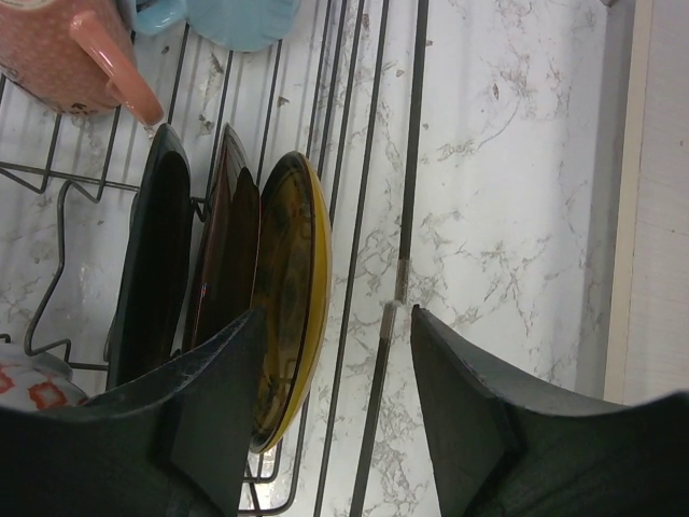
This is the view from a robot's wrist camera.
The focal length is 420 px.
Q: Could you work out the 3D offset from the gripper's fingertips to the blue mug? Three numbers please, in millimetres, along the camera axes: x right, y down, z forward.
A: -57, -161, 102
